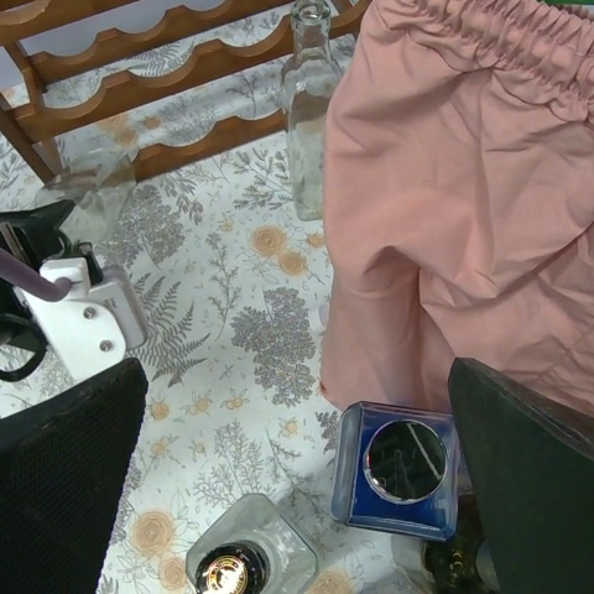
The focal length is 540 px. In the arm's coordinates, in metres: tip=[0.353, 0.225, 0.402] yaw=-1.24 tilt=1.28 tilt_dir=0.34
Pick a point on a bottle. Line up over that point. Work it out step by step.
Bottle: pixel (309, 68)
Spot straight below the gripper: (319, 483)
Error right in the image ≈ -0.001 m
Error up in the image ≈ 0.312 m
Image right, in the arm's axes = (cos(yaw), sin(yaw)) = (cos(-1.24), sin(-1.24)) = (0.325, -0.946)
Image up, in the arm's axes = (-sin(yaw), cos(yaw)) = (0.946, 0.325)
Move = error right × image right + error up × image up = -0.001 × (0.325, -0.946) + 0.312 × (0.946, 0.325) = (0.295, 0.102) m
Target = tip + move = (0.353, 0.225) + (0.295, 0.102) = (0.648, 0.327) m
Distance to move = √(0.295² + 0.102²) = 0.312 m
Lined up before moving (within 0.02 m)? 0.312 ≥ 0.02, so no
